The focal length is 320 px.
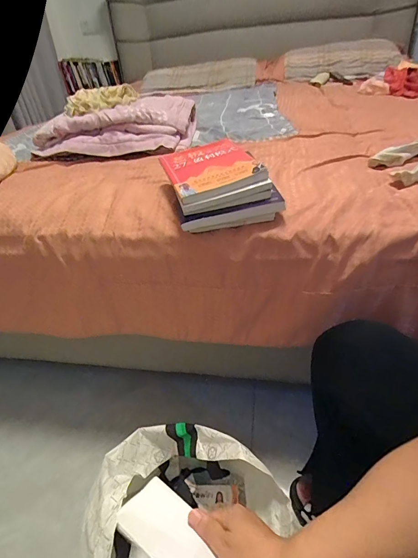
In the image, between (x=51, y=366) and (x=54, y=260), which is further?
(x=51, y=366)

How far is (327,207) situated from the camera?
1.771 ft

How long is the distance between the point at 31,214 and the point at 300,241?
0.518 metres

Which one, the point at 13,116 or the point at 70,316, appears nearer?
the point at 70,316

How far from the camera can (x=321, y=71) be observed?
207.1 cm

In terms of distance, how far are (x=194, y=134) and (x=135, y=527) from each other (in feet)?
3.367

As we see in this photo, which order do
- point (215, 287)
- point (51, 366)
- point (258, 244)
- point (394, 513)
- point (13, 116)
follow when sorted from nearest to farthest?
point (394, 513)
point (258, 244)
point (215, 287)
point (51, 366)
point (13, 116)

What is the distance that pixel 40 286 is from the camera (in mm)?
651

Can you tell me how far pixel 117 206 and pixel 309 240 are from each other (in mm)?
364

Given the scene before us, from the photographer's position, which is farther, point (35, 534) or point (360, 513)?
point (35, 534)

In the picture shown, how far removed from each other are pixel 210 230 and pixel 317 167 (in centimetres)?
30.4

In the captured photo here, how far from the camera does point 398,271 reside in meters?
0.503

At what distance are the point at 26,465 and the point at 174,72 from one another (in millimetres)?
2437

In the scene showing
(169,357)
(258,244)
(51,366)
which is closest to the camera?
(258,244)

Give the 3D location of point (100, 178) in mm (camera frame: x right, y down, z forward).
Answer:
(-262, -241, 772)

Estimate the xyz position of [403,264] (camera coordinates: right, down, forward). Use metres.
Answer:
(0.301, -0.022, 0.498)

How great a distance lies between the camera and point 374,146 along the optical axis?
2.568ft

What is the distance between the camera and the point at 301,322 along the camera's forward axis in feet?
1.901

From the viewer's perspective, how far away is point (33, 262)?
627 millimetres

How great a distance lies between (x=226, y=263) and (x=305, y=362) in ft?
1.036

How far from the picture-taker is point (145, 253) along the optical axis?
571 mm

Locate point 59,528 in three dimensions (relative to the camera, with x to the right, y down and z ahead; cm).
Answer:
(-29.9, 49.7, 64.0)

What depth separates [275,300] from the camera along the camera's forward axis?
0.568 meters
